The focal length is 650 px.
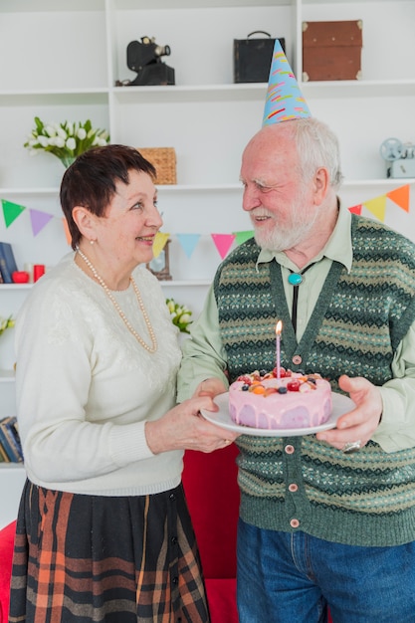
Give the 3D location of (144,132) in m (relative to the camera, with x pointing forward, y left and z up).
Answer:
(3.49, 0.34, 0.96)

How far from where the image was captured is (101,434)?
3.98 ft

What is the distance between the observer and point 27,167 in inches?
140

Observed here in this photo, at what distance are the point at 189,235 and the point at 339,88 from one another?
1.05m

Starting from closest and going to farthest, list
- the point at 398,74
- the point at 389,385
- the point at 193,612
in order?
1. the point at 389,385
2. the point at 193,612
3. the point at 398,74

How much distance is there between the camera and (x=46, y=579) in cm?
132

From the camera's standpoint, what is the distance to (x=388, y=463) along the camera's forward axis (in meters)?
1.25

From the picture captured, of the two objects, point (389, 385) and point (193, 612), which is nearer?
point (389, 385)

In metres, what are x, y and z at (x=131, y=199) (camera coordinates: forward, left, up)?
(1.44, 0.17, 0.25)

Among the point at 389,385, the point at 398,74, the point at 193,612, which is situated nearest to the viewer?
the point at 389,385

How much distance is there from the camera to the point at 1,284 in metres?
3.38

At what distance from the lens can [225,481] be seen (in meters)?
1.92

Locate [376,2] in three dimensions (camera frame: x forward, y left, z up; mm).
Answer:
(3414, -888, 1622)

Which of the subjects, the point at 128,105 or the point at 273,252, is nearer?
the point at 273,252

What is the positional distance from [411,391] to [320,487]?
268 millimetres

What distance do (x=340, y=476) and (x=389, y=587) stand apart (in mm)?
223

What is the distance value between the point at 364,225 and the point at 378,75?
2.43m

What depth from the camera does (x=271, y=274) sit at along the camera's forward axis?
139 centimetres

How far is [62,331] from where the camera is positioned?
125cm

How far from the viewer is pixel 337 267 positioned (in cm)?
132

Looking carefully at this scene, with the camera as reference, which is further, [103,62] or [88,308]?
[103,62]

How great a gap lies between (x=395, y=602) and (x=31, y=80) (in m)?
3.17

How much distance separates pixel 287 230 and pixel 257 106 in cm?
228
